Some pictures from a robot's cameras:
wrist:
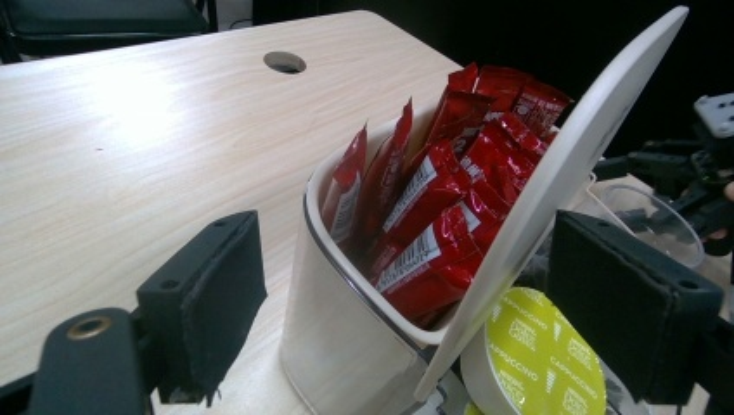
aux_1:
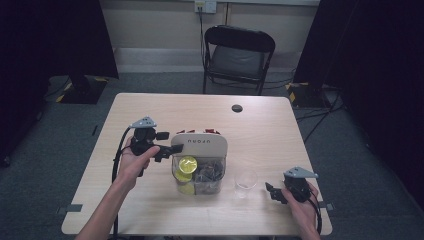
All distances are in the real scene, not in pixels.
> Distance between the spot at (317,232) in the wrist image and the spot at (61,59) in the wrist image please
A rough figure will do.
About 372 millimetres.
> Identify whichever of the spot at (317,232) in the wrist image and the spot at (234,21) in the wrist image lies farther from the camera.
The spot at (234,21) in the wrist image, I'd say.
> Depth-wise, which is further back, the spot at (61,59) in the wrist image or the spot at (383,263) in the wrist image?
I think the spot at (61,59) in the wrist image.
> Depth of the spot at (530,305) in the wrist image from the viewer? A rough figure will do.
Approximately 144 millimetres.
